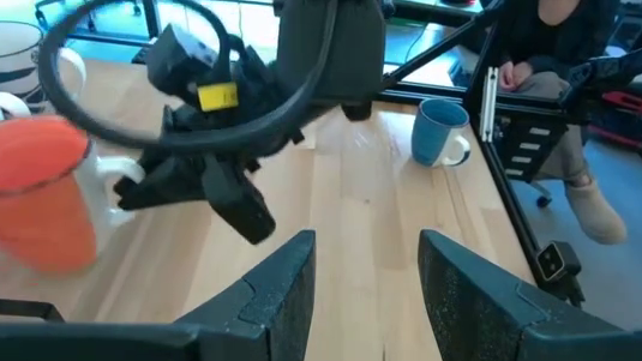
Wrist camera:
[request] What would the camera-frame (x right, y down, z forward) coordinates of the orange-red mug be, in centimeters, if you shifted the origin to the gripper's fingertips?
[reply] -22.5, -2.2, 16.3
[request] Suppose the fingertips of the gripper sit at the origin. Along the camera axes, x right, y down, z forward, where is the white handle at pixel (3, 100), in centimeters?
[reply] -28.4, -8.3, 21.2
